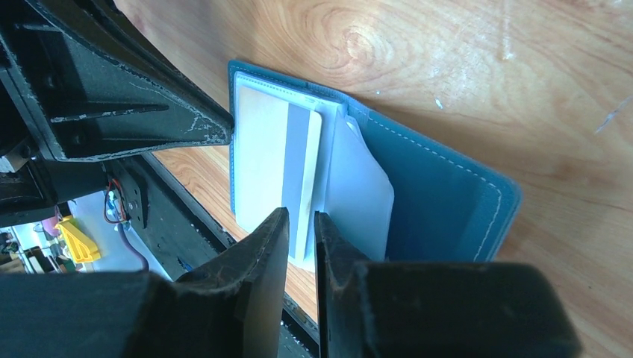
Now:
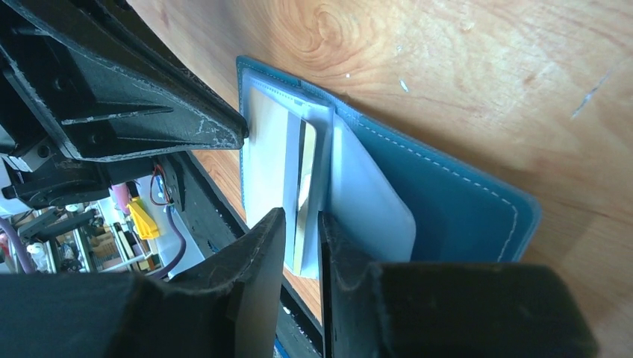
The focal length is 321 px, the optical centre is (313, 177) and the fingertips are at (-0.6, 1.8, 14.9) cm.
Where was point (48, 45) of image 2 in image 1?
[41, 41]
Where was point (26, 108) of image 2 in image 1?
[12, 105]
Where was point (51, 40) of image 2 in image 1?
[53, 37]
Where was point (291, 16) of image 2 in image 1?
[314, 33]
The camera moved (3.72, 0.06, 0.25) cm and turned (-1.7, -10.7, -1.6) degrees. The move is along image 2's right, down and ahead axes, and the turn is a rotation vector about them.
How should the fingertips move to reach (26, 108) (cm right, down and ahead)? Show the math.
Match in image 1: (12, 105)
Lens distortion: small
With the camera's turn undone = (12, 105) rotated by (1.7, 10.7, 1.6) degrees = (109, 99)
Parallax in x = 109 − 26 = 83 px
Pixels from centre = 109 − 313 = -204 px
Depth = (focal length × move right − pixels from centre × move ahead) ÷ parallax = (321 × 3.72 − (-204) × 0.25) ÷ 83 = (1194.12 − (-51)) ÷ 83 = 1245.12 ÷ 83 = 15.0 cm
Right of the camera ≈ -13.6 cm
Down from the camera ≈ -3.2 cm
Offset = (right, down, depth) − fingertips = (-13.6, -3.2, 15.0) − (-0.6, 1.8, 14.9) = (-13.0, -5.0, 0.1) cm
Between the fingers? no
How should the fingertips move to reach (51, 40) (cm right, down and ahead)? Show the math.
Match in image 1: (53, 37)
Lens distortion: small
With the camera's turn undone = (53, 37) rotated by (1.7, 10.7, 1.6) degrees = (141, 37)
Parallax in x = 141 − 51 = 90 px
Pixels from centre = 141 − 313 = -172 px
Depth = (focal length × move right − pixels from centre × move ahead) ÷ parallax = (321 × 3.72 − (-172) × 0.25) ÷ 90 = (1194.12 − (-43)) ÷ 90 = 1237.12 ÷ 90 = 13.7 cm
Right of the camera = (x − centre x) × depth ÷ focal length = (51 − 313) × 13.7 ÷ 321 = -11.2 cm
Down from the camera = (y − centre y) × depth ÷ focal length = (40 − 177) × 13.7 ÷ 321 = -5.8 cm
Offset = (right, down, depth) − fingertips = (-11.2, -5.8, 13.7) − (-0.6, 1.8, 14.9) = (-10.6, -7.6, -1.2) cm
Between the fingers? no
